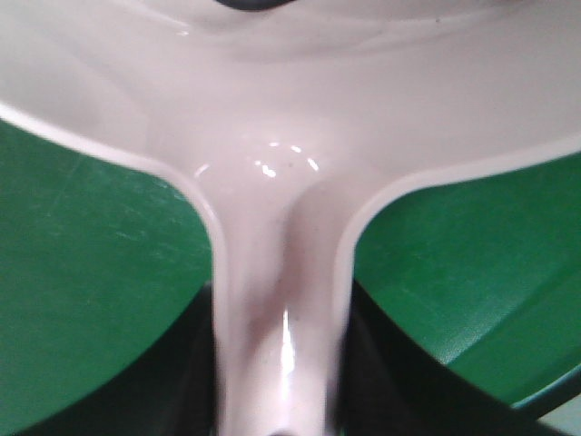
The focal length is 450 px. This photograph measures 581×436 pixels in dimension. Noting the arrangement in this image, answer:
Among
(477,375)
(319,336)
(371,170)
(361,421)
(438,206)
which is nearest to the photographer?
(361,421)

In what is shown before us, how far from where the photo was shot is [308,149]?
11.3cm

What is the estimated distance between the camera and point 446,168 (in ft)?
0.416

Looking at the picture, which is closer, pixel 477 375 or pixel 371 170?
pixel 371 170

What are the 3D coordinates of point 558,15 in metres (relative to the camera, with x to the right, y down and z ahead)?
(0.066, -0.043, 0.105)

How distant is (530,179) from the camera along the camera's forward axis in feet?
0.511

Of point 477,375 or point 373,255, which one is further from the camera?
point 477,375

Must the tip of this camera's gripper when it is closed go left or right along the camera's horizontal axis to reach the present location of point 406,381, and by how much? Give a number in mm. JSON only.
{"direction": "right", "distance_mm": 20}

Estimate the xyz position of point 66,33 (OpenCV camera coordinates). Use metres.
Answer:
(-0.050, -0.039, 0.106)

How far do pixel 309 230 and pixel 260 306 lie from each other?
2.1cm

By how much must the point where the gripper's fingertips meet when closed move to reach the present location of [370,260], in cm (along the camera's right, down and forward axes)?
(3.7, -0.5, 6.0)

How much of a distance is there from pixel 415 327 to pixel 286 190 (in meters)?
0.118

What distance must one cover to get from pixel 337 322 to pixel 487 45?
0.251ft

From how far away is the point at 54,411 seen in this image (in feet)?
0.847

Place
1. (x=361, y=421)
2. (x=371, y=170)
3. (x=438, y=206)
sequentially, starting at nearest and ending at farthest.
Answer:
(x=361, y=421), (x=371, y=170), (x=438, y=206)

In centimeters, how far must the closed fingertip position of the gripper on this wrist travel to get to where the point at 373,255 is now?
7.0

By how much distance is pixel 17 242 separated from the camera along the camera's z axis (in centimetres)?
19.3

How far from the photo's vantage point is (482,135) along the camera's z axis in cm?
12.2

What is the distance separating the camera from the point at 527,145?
0.416 feet

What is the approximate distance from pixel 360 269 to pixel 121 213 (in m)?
0.099

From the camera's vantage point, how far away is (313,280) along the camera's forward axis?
11.5 centimetres

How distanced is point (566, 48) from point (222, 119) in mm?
87

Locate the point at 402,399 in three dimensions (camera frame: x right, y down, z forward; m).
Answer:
(0.019, 0.030, 0.068)

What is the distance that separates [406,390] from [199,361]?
0.116ft

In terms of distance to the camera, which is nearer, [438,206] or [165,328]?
[438,206]

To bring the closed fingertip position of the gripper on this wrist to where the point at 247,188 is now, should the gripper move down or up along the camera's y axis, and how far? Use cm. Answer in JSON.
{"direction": "up", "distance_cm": 3.3}

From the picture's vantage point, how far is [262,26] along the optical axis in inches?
4.48
